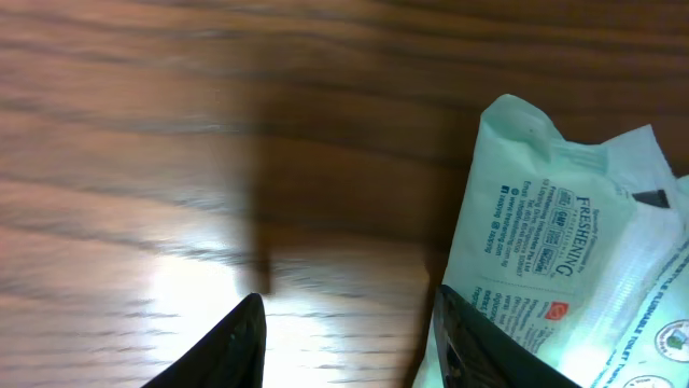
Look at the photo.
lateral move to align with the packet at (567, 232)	right: 6.5cm
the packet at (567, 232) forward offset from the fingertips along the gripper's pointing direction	1.4cm
